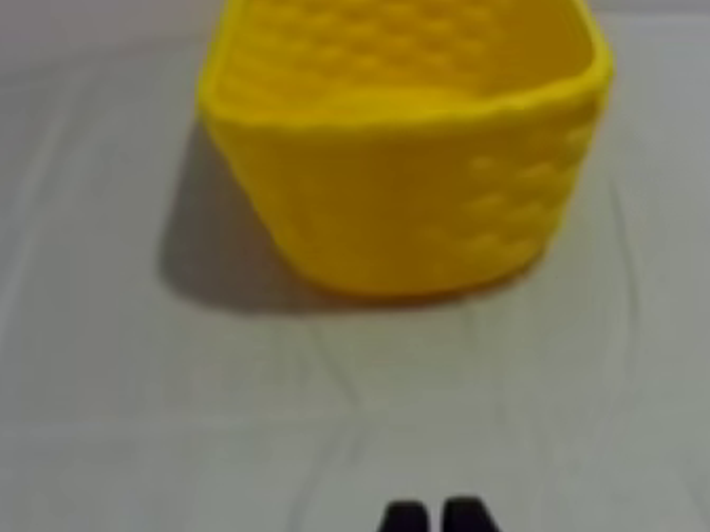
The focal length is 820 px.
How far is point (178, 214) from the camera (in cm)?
47.6
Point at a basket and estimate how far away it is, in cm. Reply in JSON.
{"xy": [410, 123], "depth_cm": 31.0}
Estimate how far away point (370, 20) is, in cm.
49.4
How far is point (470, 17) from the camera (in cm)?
49.1
